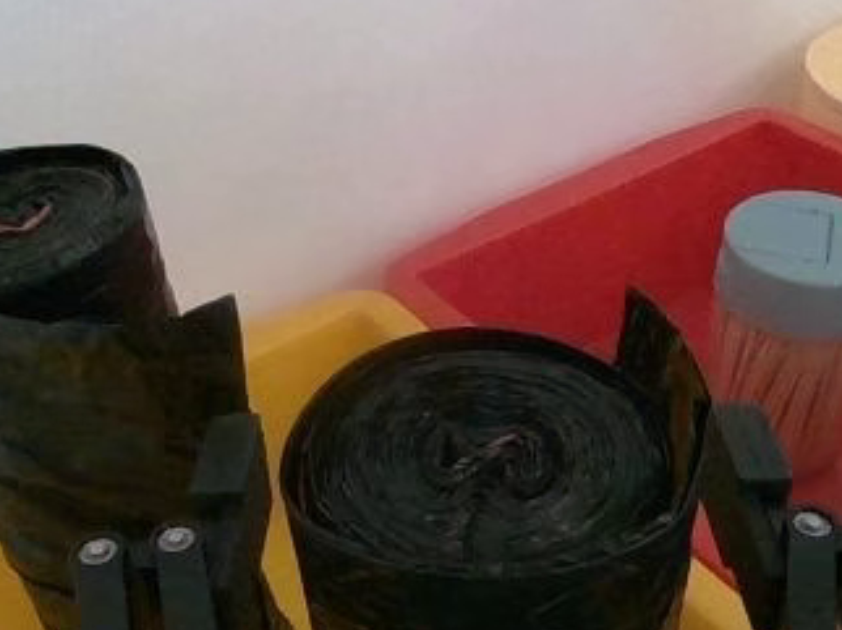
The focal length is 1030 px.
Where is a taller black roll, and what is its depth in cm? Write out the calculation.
Location: (490, 487)
Edges: (287, 498), (694, 478)
Size in the image = sqrt((694 - 287)^2 + (498 - 478)^2) = 407 px
Real size ≈ 5.4 cm
Depth = focal length * real size / size in the image = 1030 * 5.4 / 407 = 13.7 cm
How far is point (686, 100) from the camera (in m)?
0.40
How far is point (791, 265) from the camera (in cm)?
29.2
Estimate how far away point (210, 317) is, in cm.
16.3
